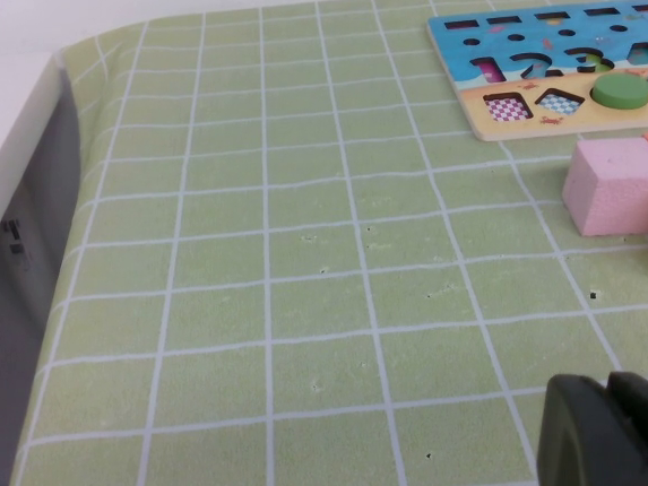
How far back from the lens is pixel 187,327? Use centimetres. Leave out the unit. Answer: 31.6
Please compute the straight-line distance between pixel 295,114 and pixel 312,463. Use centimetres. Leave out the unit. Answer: 27.4
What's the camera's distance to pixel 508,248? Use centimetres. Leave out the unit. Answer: 36.1
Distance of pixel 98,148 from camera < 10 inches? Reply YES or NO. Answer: NO
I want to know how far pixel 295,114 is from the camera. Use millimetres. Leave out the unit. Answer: 473
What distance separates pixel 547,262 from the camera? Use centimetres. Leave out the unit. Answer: 35.1
